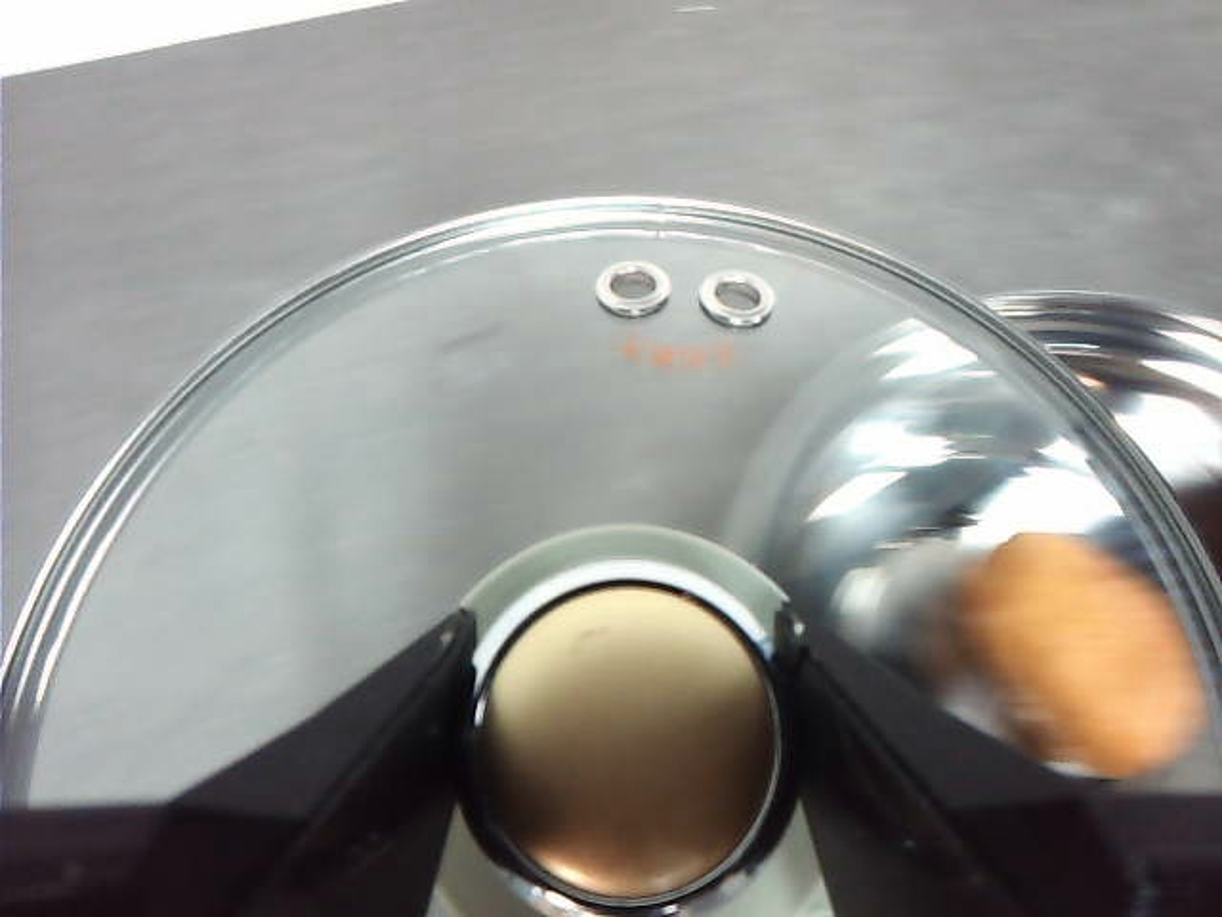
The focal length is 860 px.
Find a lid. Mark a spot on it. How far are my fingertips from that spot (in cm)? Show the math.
Where the fingertips would meet: at (624, 634), depth: about 13.3 cm
Lid: at (260, 597), depth: about 40.1 cm
Forward = object depth - fingertip depth = 40.1 - 13.3 = 26.8 cm
Right of the fingertips: about -16.8 cm
Down from the fingertips: about 3.6 cm
Straight-line distance = sqrt(forward^2 + right^2 + down^2) = sqrt(26.8^2 + (-16.8)^2 + 3.6^2) = 31.8 cm
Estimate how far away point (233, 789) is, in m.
0.081
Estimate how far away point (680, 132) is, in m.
0.527
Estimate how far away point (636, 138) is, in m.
0.524
